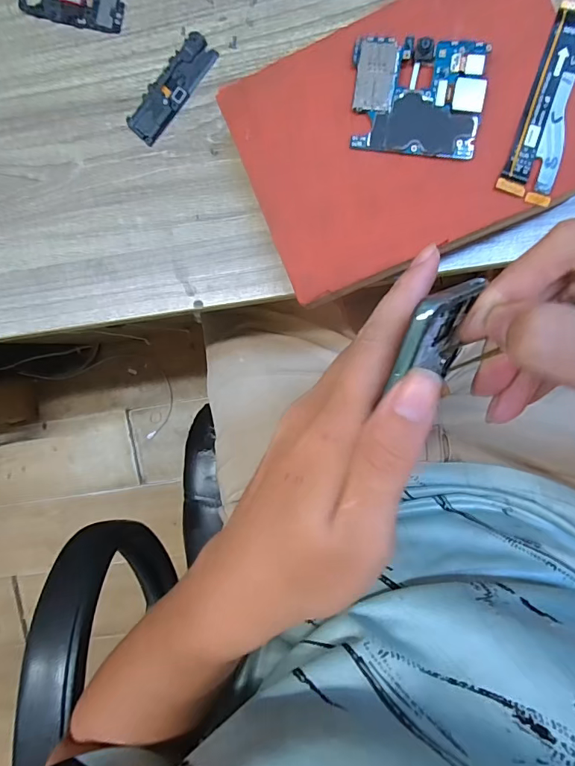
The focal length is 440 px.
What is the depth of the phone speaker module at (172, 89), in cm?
25.5
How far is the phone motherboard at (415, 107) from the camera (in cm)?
20.4
